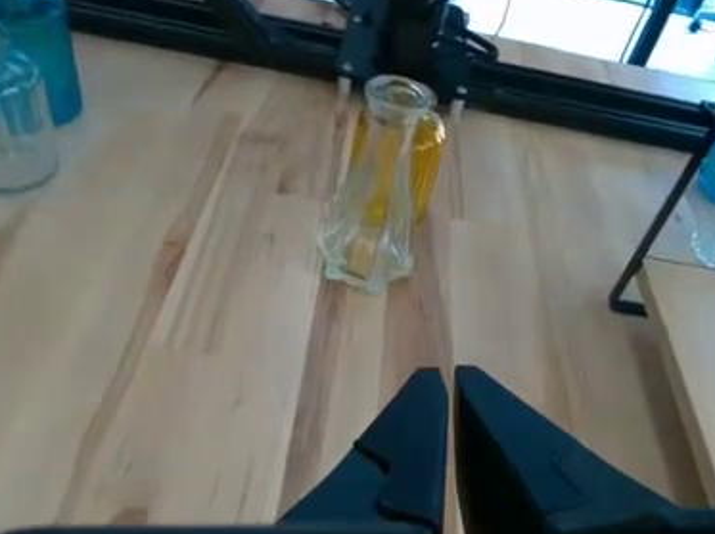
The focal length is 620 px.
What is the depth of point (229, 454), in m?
0.311
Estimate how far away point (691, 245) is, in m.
0.511
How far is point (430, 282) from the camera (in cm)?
42.6
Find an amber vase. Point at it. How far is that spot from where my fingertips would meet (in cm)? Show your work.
Where the fingertips would meet: pixel (448, 395), depth ≈ 10.9 cm
Amber vase: pixel (397, 163), depth ≈ 36.4 cm
Forward = object depth − fingertip depth = 36.4 − 10.9 = 25.5 cm
Right of the fingertips ≈ -0.5 cm
Down from the fingertips ≈ -9.2 cm
Total distance = √(forward² + right² + down²) = √(25.5² + (-0.5)² + (-9.2)²) = 27.1 cm
